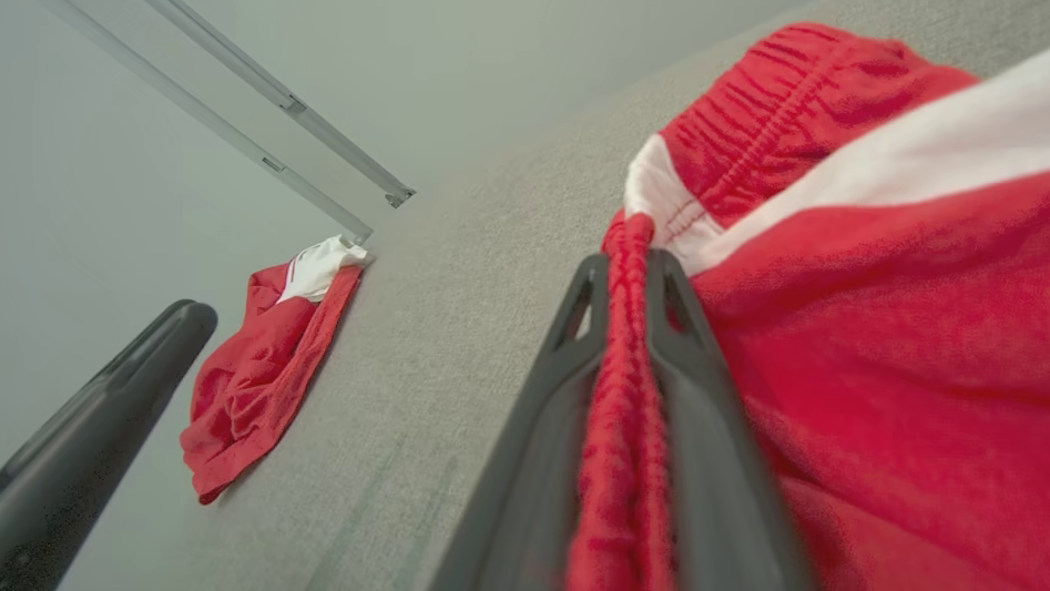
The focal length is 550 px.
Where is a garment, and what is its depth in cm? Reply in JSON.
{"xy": [256, 373], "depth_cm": 38.1}
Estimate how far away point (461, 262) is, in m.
0.346
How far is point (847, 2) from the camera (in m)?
0.276
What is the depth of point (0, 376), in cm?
67.7
